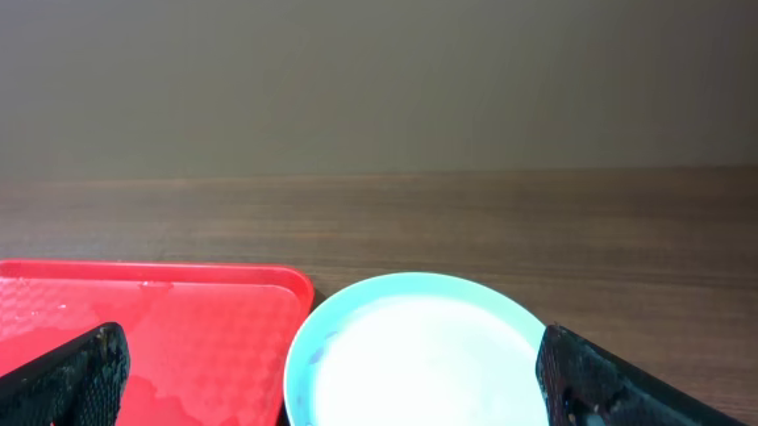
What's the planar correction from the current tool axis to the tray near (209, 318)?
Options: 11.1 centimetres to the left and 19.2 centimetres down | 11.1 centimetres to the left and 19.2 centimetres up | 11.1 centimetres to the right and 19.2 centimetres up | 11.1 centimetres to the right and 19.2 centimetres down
11.1 centimetres to the left and 19.2 centimetres down
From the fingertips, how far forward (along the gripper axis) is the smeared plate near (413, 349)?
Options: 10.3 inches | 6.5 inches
6.5 inches
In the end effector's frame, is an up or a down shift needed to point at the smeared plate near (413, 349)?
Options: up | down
down
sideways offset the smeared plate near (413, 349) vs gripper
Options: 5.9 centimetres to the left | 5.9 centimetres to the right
5.9 centimetres to the right
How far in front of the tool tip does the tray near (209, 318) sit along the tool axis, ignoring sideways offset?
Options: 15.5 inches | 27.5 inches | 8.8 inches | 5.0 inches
8.8 inches
